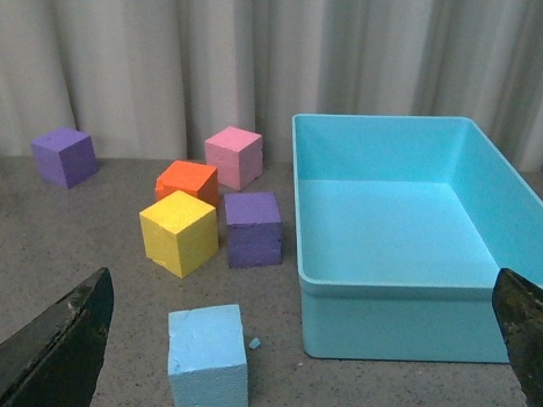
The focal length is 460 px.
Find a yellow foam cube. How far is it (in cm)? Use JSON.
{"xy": [179, 224], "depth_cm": 47.7}
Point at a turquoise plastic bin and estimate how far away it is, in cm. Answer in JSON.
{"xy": [413, 211], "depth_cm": 60.1}
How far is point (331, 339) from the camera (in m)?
0.387
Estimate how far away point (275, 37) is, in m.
0.682
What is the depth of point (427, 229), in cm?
56.9
